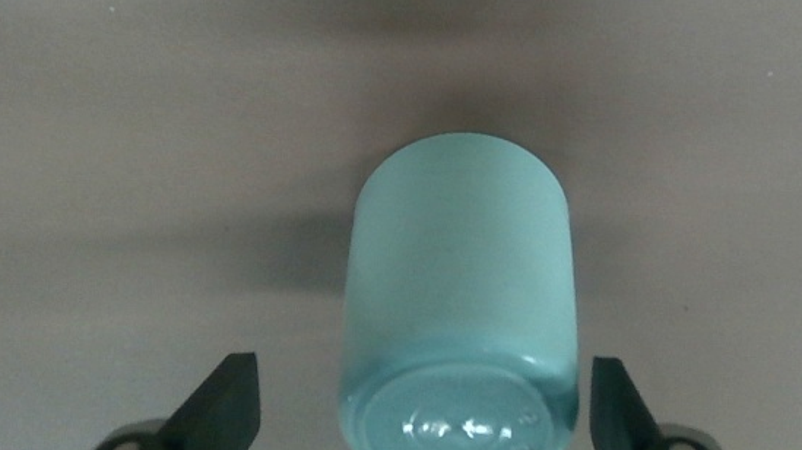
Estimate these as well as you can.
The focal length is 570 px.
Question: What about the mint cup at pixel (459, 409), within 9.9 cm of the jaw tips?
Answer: Yes.

